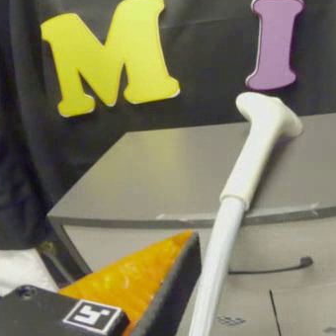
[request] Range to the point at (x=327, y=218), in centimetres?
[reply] around 30.1 centimetres
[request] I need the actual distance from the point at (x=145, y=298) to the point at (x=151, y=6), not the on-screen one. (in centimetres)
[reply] around 81.8 centimetres
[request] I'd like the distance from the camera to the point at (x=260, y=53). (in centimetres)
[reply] around 76.4 centimetres
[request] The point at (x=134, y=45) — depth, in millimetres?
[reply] around 787 millimetres
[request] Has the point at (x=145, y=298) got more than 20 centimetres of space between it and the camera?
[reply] nope
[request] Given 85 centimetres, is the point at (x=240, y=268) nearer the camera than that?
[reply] yep
